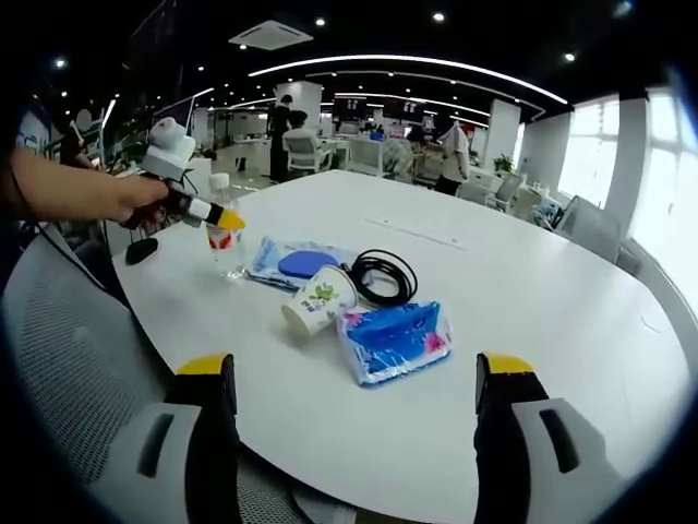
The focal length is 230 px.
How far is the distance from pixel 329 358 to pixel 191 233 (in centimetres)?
49.2

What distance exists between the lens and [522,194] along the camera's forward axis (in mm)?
2447

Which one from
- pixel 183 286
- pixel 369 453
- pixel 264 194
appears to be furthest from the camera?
pixel 264 194

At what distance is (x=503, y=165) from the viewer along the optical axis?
285.4 cm

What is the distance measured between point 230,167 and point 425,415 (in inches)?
226.02

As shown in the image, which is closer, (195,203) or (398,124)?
(195,203)

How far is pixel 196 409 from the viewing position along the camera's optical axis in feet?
0.177

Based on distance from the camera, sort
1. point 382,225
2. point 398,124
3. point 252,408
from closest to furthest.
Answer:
point 252,408 < point 382,225 < point 398,124

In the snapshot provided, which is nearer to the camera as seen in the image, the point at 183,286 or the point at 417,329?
the point at 417,329

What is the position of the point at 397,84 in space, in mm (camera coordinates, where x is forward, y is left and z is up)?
(4802, -1170, 4606)

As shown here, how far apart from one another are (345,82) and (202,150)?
4311 mm

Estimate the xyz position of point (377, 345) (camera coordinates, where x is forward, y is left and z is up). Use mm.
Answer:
(256, -28, -104)

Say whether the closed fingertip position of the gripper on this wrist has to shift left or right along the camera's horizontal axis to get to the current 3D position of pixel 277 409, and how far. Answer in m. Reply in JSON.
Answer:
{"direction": "left", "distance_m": 0.089}

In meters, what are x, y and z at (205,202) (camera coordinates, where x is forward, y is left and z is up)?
(0.250, 0.193, 0.071)

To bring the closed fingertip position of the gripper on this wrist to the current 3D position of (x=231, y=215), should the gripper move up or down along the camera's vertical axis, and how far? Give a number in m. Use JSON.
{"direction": "up", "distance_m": 0.115}

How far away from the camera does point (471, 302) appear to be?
0.367 m

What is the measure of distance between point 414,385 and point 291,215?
0.538m

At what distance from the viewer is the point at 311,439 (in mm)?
166

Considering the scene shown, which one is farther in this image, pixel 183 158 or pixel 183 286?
pixel 183 286

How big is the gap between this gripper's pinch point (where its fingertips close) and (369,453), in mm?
133

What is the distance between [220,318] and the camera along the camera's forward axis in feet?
0.928

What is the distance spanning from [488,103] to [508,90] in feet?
3.400

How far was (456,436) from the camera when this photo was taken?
17.0cm

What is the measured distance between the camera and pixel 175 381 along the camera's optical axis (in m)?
0.065

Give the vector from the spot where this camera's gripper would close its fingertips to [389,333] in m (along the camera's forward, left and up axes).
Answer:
(0.136, -0.032, -0.036)

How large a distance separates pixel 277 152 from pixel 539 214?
398.8cm

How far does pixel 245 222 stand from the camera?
1.864 feet
